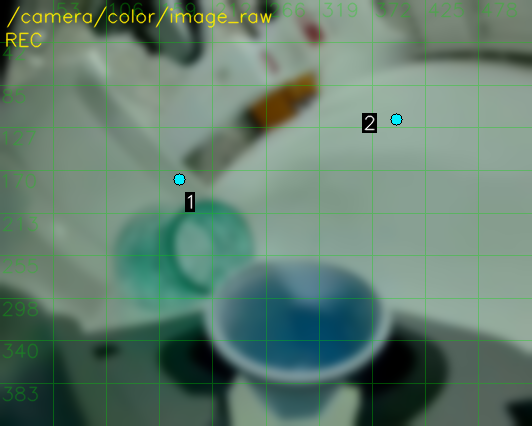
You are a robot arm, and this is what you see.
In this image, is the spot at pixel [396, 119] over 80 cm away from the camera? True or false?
False
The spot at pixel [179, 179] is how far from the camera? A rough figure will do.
33 cm
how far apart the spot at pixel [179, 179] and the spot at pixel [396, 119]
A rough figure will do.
55 cm
